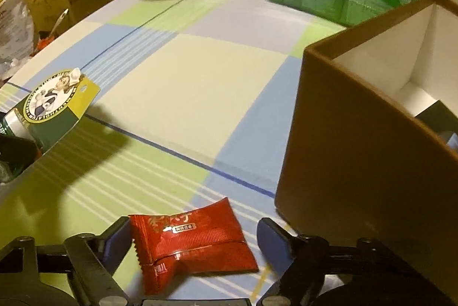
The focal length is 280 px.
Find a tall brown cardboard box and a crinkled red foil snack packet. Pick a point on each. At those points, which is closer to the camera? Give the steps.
Tall brown cardboard box: pixel (344, 140), depth ~ 9.2 cm
Crinkled red foil snack packet: pixel (191, 248), depth ~ 14.8 cm
Depths: 9.2 < 14.8
Closer to the camera: tall brown cardboard box
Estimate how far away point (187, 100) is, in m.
0.254
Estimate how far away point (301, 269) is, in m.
0.070
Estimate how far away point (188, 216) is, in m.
0.159
